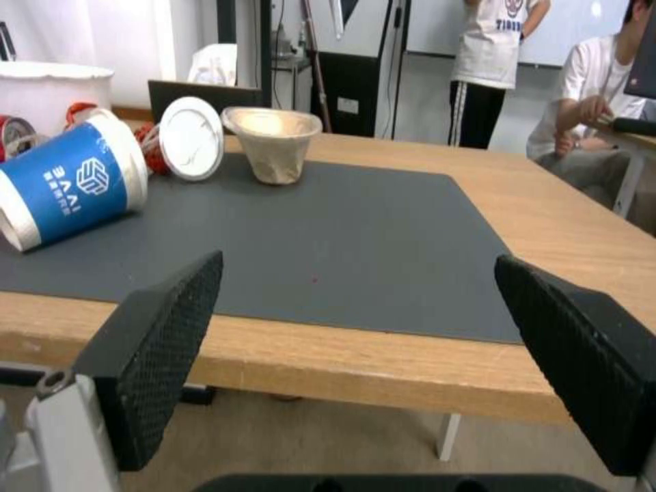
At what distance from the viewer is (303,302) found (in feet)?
0.89

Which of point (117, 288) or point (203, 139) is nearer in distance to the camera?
point (117, 288)

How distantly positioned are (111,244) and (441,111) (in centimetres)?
284.8

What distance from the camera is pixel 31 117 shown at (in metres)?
0.51

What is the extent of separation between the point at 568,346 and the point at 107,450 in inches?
4.20

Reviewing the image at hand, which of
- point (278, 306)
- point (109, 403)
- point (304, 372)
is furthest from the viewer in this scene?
point (278, 306)

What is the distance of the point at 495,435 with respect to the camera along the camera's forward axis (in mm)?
1112

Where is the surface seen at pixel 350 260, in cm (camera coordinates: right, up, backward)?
(2.2, -0.9, -33.0)

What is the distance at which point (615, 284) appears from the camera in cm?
31.1

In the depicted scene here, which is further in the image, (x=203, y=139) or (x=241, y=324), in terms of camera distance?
(x=203, y=139)

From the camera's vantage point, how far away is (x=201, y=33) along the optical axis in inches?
35.71

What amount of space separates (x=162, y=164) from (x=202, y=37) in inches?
22.23

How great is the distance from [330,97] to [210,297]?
2.77 meters

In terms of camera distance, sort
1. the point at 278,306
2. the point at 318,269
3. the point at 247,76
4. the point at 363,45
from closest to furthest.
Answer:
the point at 278,306, the point at 318,269, the point at 247,76, the point at 363,45

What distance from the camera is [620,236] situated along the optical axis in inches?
15.88

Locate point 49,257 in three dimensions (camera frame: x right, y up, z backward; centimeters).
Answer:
(-25.8, -0.6, -30.6)

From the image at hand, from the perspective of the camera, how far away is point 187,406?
1.13 meters

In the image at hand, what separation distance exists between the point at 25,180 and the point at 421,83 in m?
2.81

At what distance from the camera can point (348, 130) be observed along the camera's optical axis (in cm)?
278.9

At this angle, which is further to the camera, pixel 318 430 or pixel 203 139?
pixel 318 430

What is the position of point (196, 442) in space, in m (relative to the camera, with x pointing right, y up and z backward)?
(-0.409, -0.452, -1.029)

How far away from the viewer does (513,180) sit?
571 mm

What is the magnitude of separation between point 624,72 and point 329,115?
1.85 m
